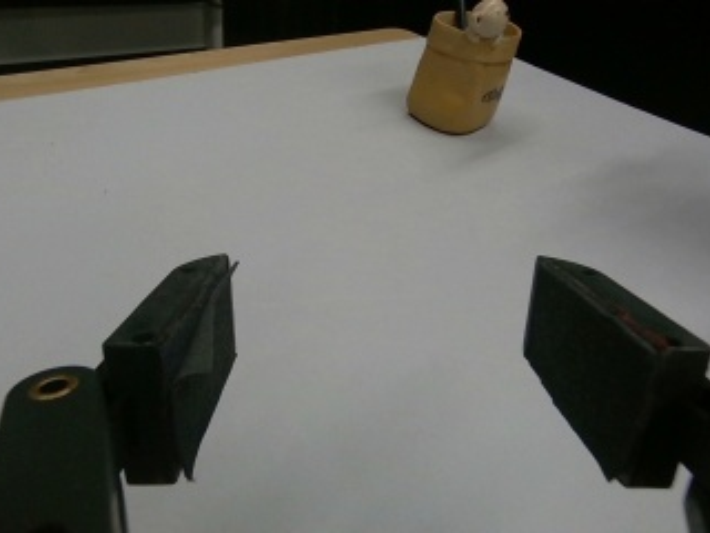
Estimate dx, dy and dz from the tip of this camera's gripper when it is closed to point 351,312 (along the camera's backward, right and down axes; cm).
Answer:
(-12.8, -0.7, 1.5)

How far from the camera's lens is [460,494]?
180mm

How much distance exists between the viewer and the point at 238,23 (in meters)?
1.83

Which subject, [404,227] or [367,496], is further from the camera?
[404,227]

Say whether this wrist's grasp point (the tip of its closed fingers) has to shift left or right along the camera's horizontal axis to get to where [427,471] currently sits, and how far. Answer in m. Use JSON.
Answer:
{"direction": "right", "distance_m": 0.022}

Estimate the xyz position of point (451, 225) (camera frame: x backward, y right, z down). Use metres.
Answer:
(-0.314, 0.062, -0.026)

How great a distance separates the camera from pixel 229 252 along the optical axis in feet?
0.85

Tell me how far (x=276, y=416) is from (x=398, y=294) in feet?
0.32

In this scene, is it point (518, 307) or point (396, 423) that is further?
point (518, 307)

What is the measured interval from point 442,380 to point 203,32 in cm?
186.3

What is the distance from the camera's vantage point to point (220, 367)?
9.0cm

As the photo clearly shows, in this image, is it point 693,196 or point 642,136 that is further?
point 642,136

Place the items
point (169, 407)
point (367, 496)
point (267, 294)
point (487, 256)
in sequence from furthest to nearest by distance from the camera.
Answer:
point (487, 256) > point (267, 294) > point (367, 496) > point (169, 407)

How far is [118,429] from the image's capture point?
68mm

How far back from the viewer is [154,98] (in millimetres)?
382

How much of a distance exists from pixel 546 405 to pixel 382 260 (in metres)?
0.11

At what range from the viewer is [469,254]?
29.4cm

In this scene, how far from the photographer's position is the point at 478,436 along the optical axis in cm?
20.0

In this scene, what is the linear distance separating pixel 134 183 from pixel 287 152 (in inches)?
4.31

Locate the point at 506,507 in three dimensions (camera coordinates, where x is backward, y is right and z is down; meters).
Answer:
(-0.179, 0.056, 0.089)

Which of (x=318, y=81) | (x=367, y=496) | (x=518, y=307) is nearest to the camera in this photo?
(x=367, y=496)

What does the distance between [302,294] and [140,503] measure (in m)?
0.12

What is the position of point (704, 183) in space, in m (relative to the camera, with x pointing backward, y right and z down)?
(-0.424, 0.300, -0.072)

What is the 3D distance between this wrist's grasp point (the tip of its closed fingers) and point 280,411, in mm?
100

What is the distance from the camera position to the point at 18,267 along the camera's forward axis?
0.738 ft

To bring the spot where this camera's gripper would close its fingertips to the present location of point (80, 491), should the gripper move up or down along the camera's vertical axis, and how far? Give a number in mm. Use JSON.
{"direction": "down", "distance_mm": 16}

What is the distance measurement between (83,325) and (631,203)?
378 millimetres
